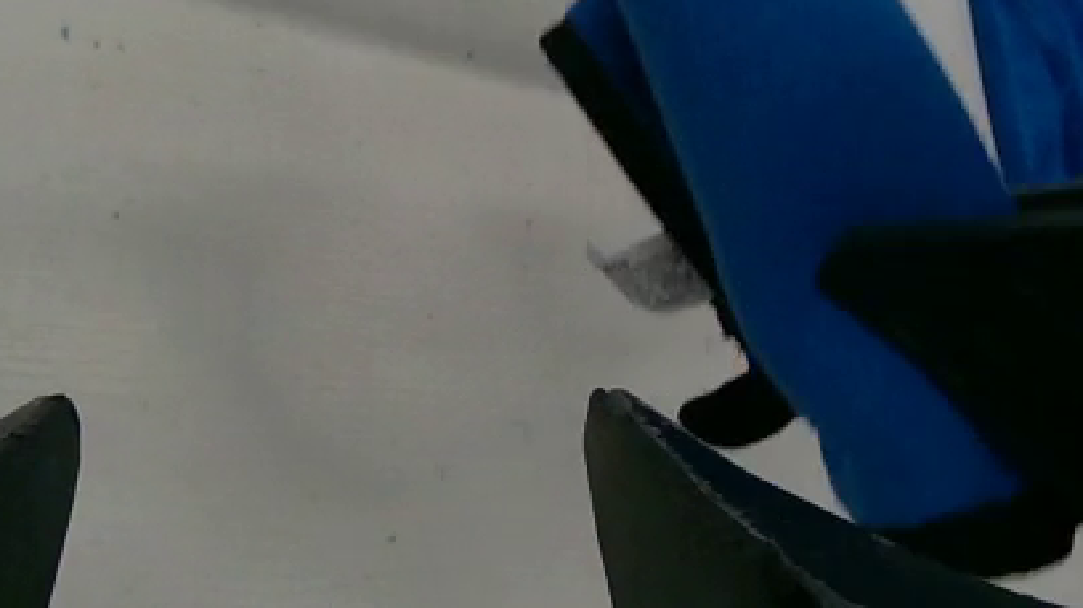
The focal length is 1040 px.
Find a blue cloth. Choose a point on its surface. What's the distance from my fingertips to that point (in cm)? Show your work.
Where the fingertips would meet: pixel (334, 405), depth ≈ 14.8 cm
Blue cloth: pixel (813, 118), depth ≈ 19.8 cm
Forward = object depth − fingertip depth = 19.8 − 14.8 = 5.0 cm
Right of the fingertips ≈ 8.9 cm
Down from the fingertips ≈ -4.7 cm
Total distance = √(forward² + right² + down²) = √(5.0² + 8.9² + (-4.7)²) = 11.2 cm
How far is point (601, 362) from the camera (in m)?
0.414
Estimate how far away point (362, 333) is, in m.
0.368
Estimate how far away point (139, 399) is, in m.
0.328
